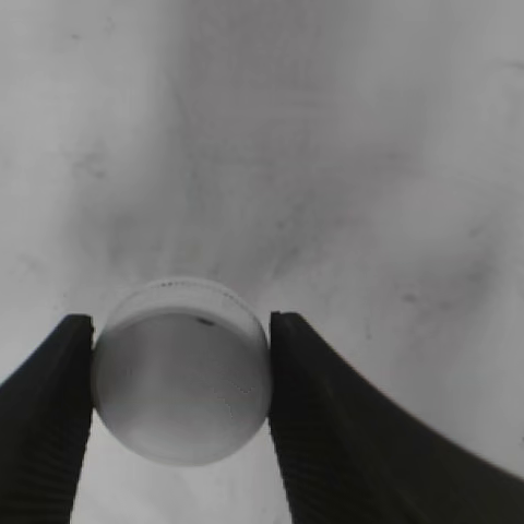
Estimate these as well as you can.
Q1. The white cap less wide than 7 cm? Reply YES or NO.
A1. YES

